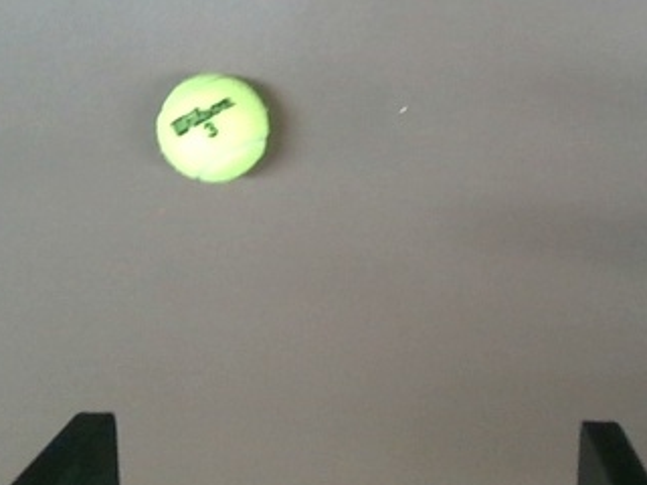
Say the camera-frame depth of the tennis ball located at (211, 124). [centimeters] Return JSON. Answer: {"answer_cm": 47.4}
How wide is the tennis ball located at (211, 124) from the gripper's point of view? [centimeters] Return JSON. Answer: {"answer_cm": 6.7}
